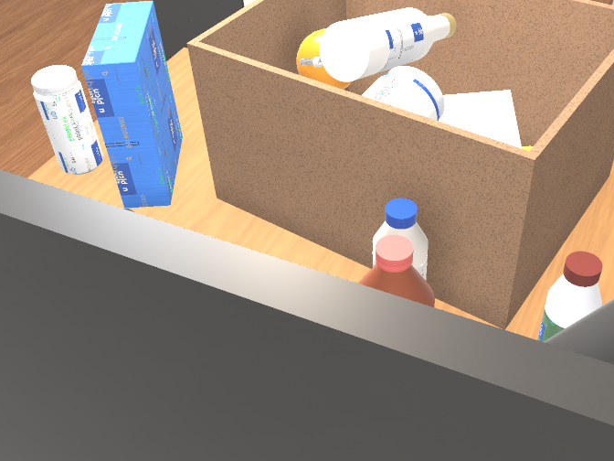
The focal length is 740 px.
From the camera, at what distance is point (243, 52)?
0.881 metres

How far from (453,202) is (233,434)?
451 millimetres

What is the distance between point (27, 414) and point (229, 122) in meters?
0.497

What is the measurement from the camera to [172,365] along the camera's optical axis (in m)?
0.290

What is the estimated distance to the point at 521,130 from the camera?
0.970 meters

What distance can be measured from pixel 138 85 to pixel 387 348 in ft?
2.233

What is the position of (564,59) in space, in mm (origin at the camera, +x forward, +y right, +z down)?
(875, 303, -200)

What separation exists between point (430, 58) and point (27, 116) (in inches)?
84.57

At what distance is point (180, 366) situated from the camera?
28.7cm

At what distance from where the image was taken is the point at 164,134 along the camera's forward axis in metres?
0.941

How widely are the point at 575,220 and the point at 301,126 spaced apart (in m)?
0.342

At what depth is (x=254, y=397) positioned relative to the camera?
27.5 cm

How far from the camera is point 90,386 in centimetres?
34.1

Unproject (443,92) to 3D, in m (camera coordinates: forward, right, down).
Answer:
(1.011, 0.186, -0.187)

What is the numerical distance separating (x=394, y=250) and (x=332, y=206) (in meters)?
0.242

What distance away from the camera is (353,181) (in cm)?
77.8

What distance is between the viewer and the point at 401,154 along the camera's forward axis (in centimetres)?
71.2

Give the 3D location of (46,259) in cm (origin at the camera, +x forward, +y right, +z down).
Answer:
(28.2, -9.9, 1.1)
